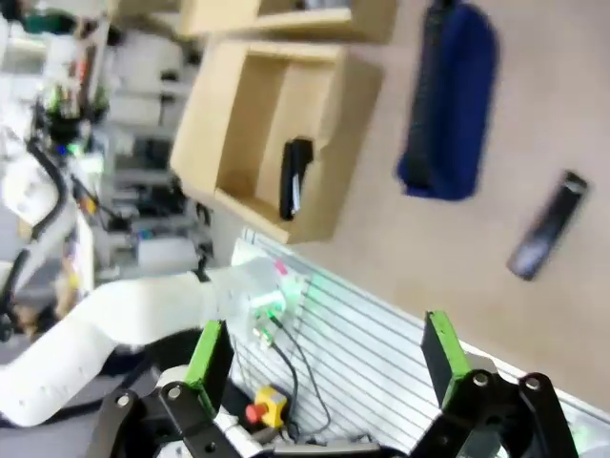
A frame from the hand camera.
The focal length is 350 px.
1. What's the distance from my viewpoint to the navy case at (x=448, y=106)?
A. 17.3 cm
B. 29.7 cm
B
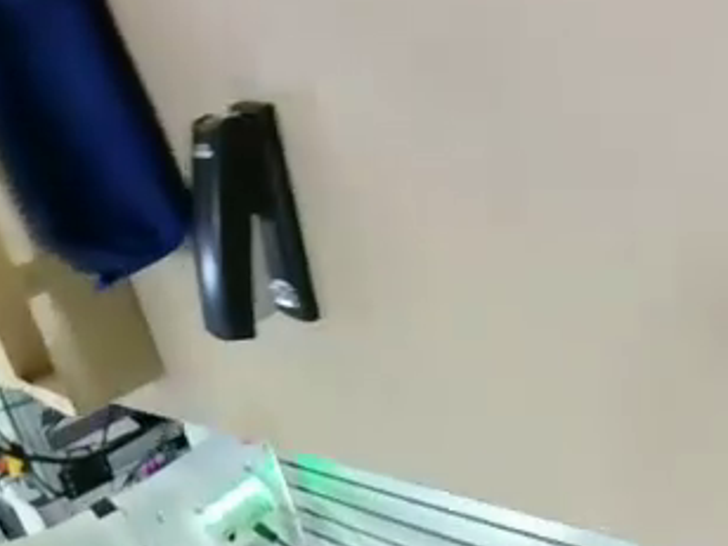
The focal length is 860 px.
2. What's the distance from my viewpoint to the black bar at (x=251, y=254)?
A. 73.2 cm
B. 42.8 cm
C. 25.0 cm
B
